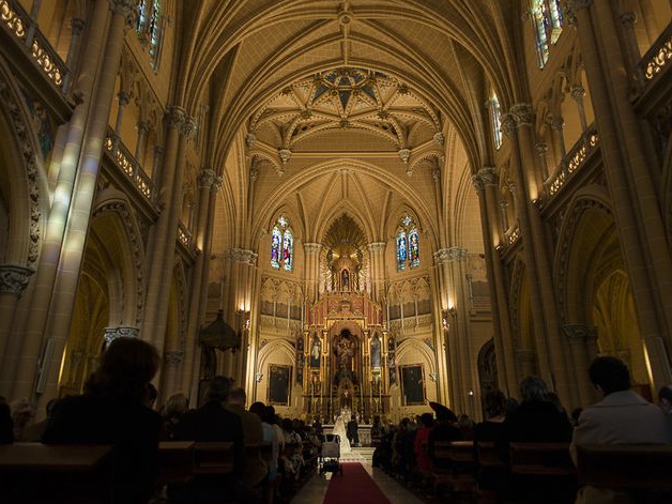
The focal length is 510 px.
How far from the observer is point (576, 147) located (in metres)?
12.7

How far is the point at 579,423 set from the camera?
11.1 feet

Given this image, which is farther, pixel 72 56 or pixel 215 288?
pixel 215 288

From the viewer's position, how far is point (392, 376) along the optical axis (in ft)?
96.9

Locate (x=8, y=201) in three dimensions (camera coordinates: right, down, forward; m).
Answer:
(-6.13, -0.94, 9.50)

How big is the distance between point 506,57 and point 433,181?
13.4 m

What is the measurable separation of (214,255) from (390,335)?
1131 centimetres

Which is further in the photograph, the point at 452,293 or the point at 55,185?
the point at 452,293

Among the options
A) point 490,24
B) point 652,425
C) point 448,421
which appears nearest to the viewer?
point 652,425

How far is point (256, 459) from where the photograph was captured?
5.35 meters

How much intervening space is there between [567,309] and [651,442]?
445 inches

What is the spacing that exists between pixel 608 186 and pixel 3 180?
12.1m

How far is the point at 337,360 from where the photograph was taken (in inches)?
1197

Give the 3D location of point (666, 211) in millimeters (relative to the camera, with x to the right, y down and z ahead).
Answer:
(5882, -724, 9034)

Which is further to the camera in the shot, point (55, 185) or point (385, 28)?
point (385, 28)

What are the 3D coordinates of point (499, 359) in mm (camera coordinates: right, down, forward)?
(5735, 3762, 17835)

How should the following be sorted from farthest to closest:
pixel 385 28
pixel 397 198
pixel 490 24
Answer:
pixel 397 198 → pixel 385 28 → pixel 490 24

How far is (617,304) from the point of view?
21.7 m

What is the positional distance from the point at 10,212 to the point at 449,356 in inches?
835

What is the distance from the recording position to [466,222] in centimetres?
2792

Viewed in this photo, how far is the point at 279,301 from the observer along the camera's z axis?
1251 inches

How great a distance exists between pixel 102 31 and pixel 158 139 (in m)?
5.12

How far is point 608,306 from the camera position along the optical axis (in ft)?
71.2
